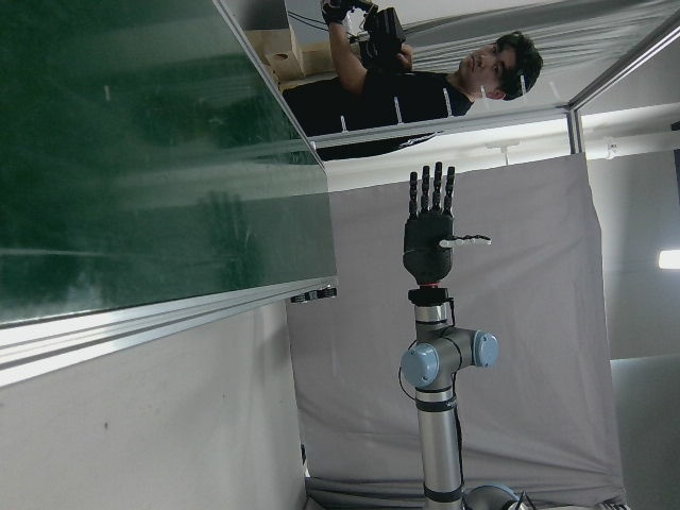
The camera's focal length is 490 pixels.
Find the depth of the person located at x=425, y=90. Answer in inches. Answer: 61.3 in, roughly.
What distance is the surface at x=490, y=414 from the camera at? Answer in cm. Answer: Somewhere near 145.1 cm.
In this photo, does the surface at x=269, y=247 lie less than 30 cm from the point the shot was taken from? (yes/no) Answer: no
